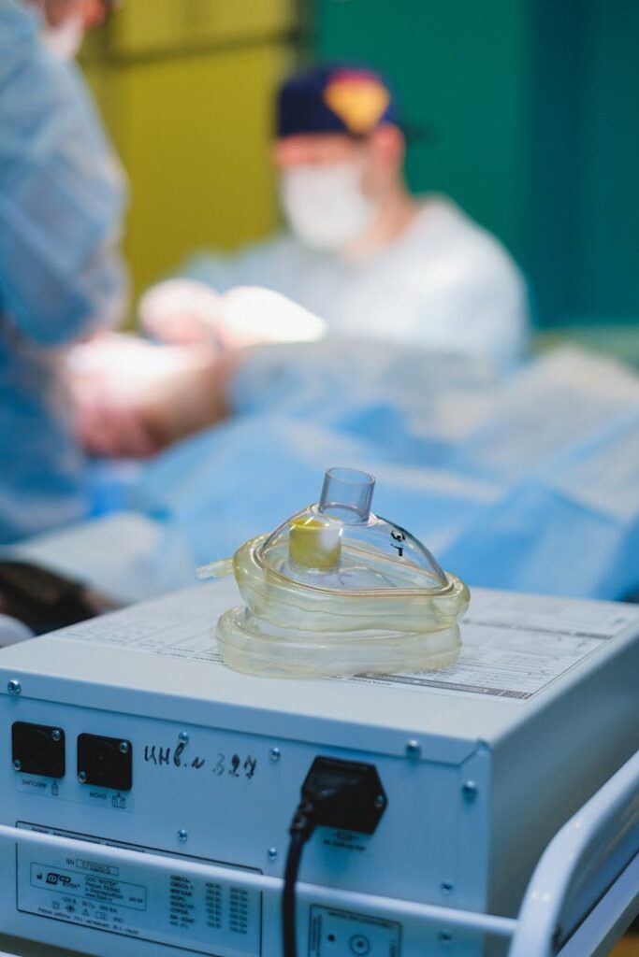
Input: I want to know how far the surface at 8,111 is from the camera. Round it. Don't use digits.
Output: One hundred sixty-six centimetres.
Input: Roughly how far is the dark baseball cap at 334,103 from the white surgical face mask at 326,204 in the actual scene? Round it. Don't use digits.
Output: Sixteen centimetres.
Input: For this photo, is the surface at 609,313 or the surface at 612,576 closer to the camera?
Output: The surface at 612,576.
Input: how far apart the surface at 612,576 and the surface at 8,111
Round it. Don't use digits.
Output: Seventy-one centimetres.
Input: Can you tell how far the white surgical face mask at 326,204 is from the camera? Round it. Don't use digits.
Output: Two hundred seventy-three centimetres.
